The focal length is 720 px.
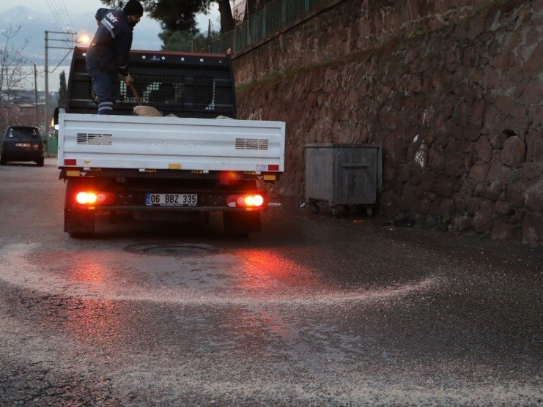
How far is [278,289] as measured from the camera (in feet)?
19.4

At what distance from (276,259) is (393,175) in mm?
4763

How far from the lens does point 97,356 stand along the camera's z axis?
3.95m

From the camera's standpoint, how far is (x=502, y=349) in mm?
4294

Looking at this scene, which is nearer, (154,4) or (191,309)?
(191,309)

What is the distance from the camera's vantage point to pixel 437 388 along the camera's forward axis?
3.57 metres

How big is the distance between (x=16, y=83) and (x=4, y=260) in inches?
1669

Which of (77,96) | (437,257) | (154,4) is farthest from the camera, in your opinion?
(154,4)

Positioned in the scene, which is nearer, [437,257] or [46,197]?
[437,257]

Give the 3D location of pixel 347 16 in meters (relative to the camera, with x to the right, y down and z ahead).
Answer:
(1.58, -3.88, 14.85)

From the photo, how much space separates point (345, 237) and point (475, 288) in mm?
3408

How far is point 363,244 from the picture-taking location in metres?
8.82

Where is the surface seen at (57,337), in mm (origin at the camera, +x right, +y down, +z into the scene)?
(-1292, 808, 4306)

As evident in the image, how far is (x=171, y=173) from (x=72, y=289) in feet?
9.14

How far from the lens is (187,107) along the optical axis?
1104 centimetres

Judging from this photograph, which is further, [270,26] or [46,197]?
[270,26]

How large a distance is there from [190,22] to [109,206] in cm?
2265

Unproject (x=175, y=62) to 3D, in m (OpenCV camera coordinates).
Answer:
(-1.49, -2.19, 11.05)

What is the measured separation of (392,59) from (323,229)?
12.7ft

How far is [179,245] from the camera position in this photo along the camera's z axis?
828 cm

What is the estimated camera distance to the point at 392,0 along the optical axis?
12838 millimetres

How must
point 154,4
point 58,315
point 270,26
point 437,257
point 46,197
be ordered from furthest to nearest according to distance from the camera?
point 154,4
point 270,26
point 46,197
point 437,257
point 58,315

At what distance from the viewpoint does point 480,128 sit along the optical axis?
387 inches
